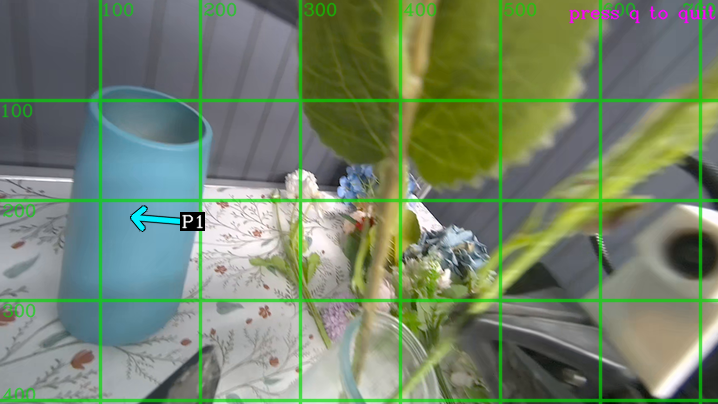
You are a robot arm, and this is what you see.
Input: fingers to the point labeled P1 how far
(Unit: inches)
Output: Looks like 7.5 inches.
